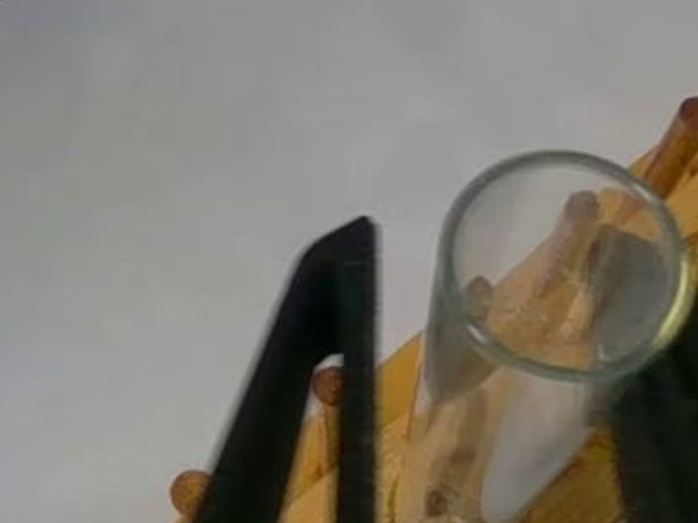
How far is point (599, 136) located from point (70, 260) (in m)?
0.14

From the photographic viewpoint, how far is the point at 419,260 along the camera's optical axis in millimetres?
288

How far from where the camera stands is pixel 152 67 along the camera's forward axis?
314 millimetres

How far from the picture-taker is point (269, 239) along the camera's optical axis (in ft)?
0.96

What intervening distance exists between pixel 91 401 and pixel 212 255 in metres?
0.05

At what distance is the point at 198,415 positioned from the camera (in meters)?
0.27

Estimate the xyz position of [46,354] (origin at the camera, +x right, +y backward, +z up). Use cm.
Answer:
(-7.4, -28.0, -2.3)

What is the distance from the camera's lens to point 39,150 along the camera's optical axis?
0.30m

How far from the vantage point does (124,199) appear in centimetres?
29.8

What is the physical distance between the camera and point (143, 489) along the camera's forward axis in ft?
0.87

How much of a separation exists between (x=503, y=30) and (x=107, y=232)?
12.3 centimetres

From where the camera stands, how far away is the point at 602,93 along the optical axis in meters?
0.31

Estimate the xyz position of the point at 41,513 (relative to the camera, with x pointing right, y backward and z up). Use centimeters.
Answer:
(-7.1, -26.3, -5.9)

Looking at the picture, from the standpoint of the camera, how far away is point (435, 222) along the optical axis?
0.29m

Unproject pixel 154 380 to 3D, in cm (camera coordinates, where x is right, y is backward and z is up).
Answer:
(-4.7, -27.6, -2.9)
